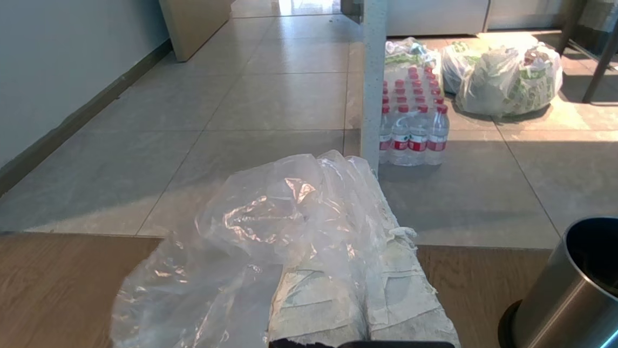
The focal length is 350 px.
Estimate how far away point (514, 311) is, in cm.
77.8
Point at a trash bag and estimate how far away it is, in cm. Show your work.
Pixel: (511, 84)
Endpoints: (505, 47), (512, 114)
Span in the image = sqrt((512 - 505)**2 + (114 - 47)**2) = 67 px
True span ~ 26.6 cm
Depth = focal length * true span / span in the image = 350 * 26.6 / 67 = 139.0 cm
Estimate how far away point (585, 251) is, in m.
0.644
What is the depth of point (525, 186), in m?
1.120
